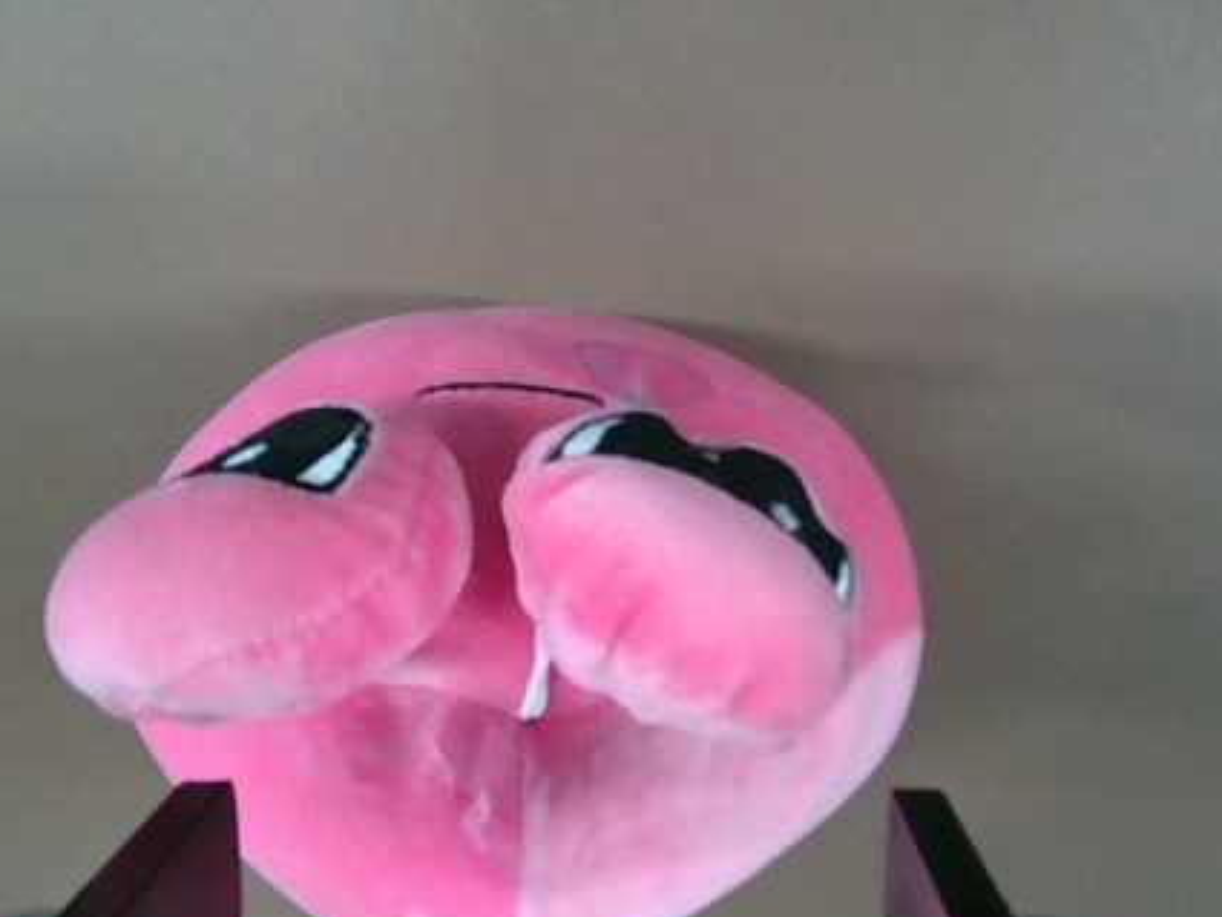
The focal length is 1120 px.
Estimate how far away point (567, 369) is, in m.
0.221
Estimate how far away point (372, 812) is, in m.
0.193
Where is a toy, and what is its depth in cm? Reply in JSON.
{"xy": [478, 674], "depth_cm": 17.9}
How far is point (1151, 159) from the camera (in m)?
0.298
